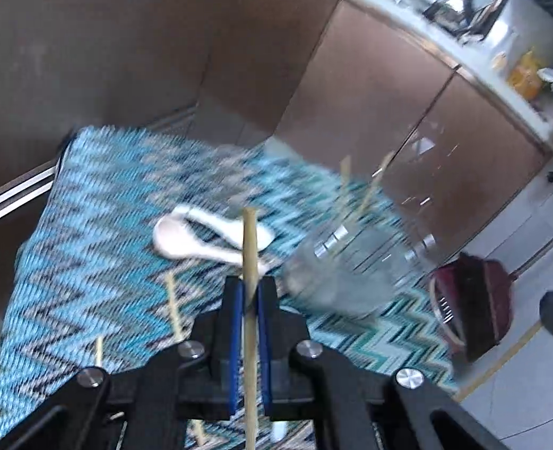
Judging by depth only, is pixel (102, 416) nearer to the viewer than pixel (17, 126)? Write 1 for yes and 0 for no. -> 1
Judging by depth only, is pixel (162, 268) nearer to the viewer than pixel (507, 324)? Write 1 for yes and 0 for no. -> 1
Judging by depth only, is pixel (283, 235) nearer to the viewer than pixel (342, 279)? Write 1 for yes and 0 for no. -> 0
